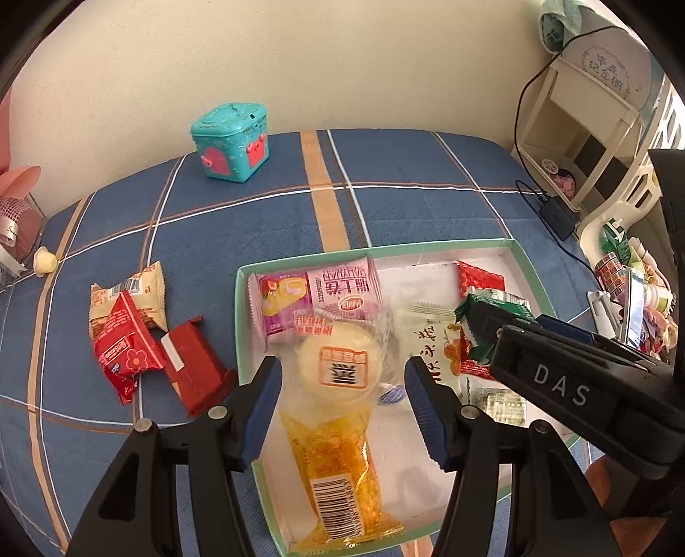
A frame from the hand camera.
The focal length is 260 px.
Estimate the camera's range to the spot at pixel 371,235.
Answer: It's about 10.2 inches away.
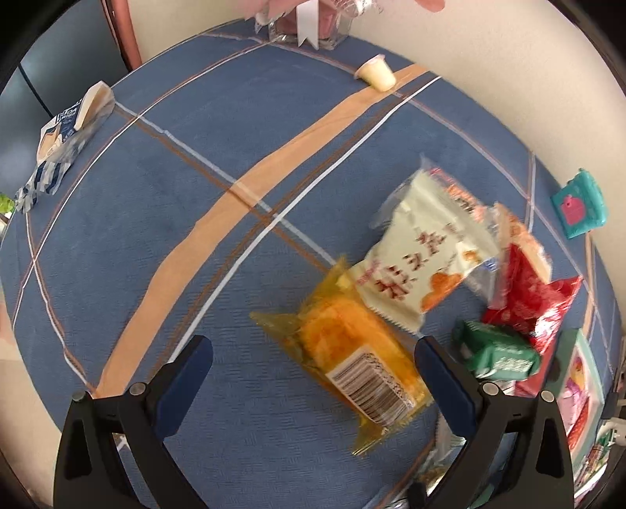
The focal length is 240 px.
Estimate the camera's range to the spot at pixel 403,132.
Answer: It's about 7.7 inches away.
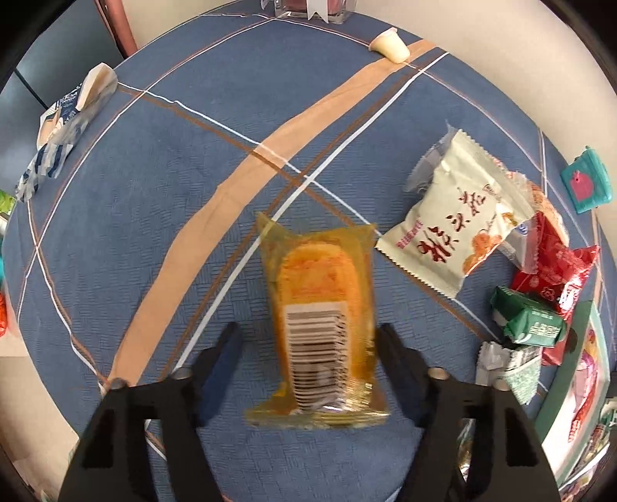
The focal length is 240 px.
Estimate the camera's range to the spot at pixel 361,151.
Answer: It's about 5.9 inches away.
